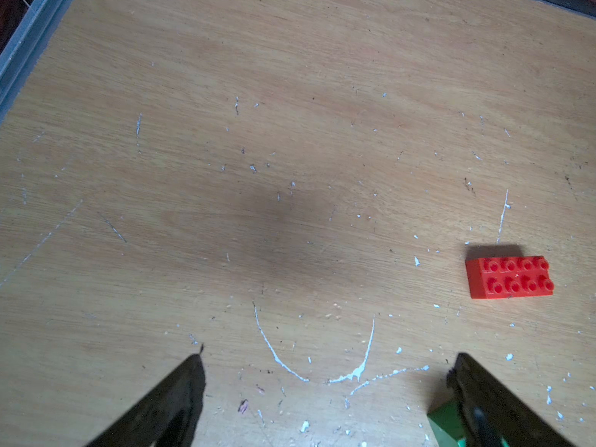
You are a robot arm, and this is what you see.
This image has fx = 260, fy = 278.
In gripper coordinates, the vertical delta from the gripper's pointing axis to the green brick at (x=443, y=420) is 0.122 m down.
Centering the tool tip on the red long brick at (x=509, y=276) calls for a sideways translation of 0.160 m to the right.
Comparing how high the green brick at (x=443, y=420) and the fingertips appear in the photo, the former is lower.
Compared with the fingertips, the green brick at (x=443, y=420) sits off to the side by 0.089 m to the right.
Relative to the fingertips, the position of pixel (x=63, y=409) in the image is lower.
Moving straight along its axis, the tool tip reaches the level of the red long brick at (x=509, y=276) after 0.115 m.
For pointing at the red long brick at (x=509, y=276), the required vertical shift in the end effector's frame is down.
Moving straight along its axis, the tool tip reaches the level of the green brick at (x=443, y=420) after 0.045 m.
